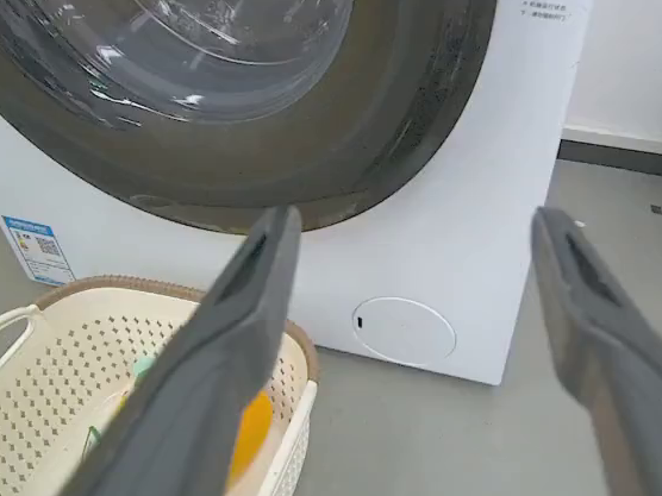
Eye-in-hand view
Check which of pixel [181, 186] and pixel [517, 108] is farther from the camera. Pixel [181, 186].
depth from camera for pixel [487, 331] 59.2 cm.
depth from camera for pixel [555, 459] 61.4 cm.
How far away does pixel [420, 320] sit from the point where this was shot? 61.0 cm.
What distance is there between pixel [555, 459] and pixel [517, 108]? 39.7 cm.
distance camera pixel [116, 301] 63.6 cm.
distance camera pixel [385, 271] 58.0 cm.
